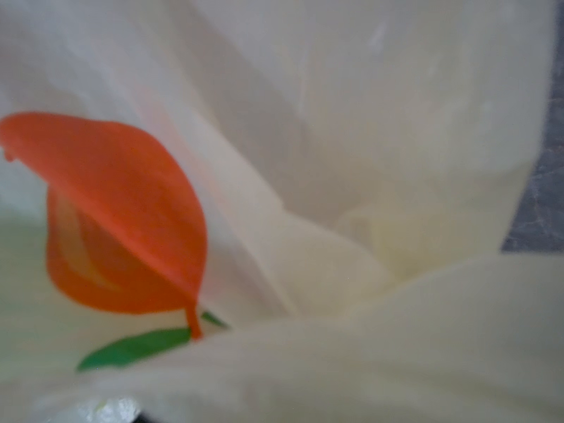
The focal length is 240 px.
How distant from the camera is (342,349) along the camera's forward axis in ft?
0.468

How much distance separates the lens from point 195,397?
0.074 meters

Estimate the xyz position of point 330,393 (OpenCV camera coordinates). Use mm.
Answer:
(27, 98, 137)

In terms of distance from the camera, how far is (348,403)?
6.8 centimetres

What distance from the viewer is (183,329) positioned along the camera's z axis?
0.132 metres

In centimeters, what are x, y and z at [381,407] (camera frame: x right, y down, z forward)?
(5.6, 10.4, 13.8)

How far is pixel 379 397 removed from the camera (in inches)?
5.50

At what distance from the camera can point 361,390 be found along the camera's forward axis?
66 millimetres

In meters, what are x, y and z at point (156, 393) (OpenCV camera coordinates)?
(-0.071, 0.096, 0.129)

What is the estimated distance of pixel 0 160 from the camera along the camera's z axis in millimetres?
103

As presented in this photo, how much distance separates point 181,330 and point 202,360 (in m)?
0.061

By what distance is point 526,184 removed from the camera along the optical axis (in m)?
0.161

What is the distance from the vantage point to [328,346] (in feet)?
0.467
